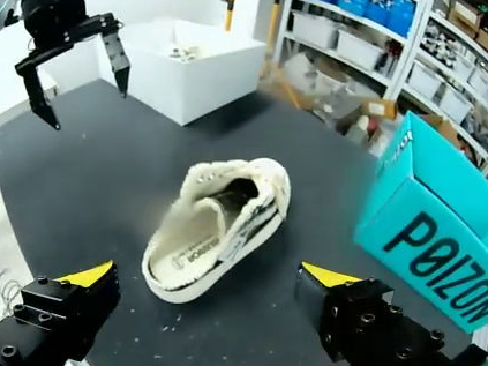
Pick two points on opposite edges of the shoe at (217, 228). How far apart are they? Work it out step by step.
True size ~ 11.5 cm
Endpoints: (181, 185), (242, 258)
Apparent size = sqrt((242 - 181)**2 + (258 - 185)**2) = 95 px
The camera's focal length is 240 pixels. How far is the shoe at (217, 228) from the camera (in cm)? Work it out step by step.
Depth = focal length * true size / apparent size = 240 * 11.5 / 95 = 29.1 cm
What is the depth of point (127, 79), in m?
0.257
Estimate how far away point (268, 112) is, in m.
0.571
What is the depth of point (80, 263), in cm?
28.0
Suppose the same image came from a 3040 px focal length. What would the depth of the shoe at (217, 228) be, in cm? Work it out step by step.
Depth = focal length * true size / apparent size = 3040 * 11.5 / 95 = 368.0 cm
